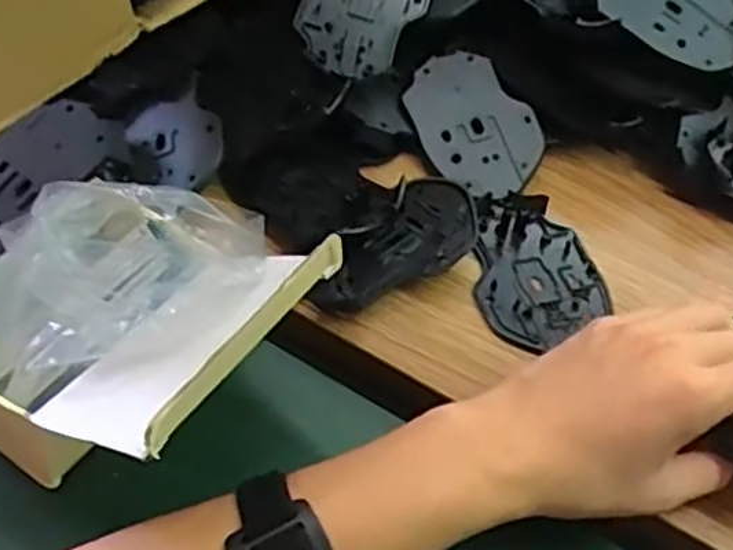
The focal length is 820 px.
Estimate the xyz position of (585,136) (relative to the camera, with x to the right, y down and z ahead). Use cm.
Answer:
(14.9, -9.4, 55.3)

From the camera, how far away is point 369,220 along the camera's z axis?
46.1 cm

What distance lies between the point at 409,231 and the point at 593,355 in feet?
0.484

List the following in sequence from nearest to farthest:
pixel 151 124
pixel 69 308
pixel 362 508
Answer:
pixel 362 508
pixel 69 308
pixel 151 124

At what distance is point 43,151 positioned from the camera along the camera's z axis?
498 mm

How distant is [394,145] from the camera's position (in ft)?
1.738

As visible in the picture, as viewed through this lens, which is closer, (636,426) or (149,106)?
(636,426)

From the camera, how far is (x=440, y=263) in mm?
447

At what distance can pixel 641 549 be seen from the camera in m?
0.374

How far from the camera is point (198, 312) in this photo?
0.356 m

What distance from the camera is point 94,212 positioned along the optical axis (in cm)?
40.2

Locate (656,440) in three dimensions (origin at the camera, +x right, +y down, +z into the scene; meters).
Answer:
(0.122, 0.069, 0.340)

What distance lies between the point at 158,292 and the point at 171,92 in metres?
0.174

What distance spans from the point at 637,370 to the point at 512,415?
0.183 ft

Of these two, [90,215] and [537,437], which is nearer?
[537,437]

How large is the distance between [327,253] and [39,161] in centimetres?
24.6

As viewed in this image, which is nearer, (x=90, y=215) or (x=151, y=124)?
(x=90, y=215)

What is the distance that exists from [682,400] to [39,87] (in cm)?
34.1

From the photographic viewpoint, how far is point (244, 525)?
1.060 ft

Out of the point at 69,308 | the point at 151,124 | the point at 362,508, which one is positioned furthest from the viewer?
the point at 151,124

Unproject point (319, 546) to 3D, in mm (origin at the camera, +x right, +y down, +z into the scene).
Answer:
(-18, 104, 316)

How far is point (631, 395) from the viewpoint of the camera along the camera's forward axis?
33.7cm
